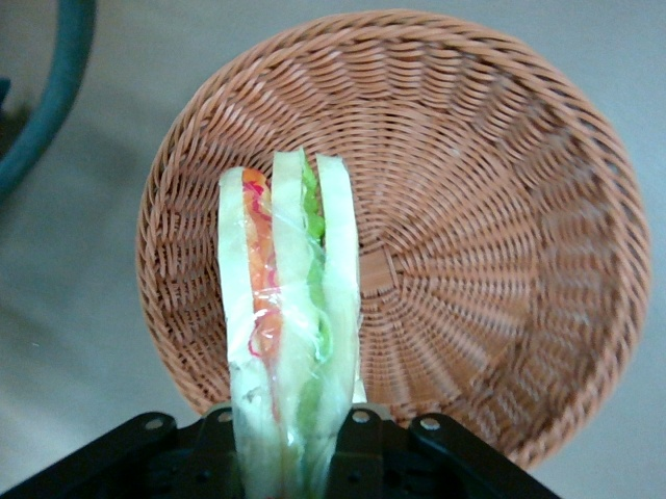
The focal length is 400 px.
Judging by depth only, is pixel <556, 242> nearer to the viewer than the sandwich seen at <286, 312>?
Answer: no
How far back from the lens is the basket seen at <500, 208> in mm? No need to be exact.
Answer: 248 mm
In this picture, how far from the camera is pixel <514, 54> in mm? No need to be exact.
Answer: 197 mm
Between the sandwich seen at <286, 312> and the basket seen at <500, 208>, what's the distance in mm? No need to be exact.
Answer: 181 mm
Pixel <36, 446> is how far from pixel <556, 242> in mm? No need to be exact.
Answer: 468 mm
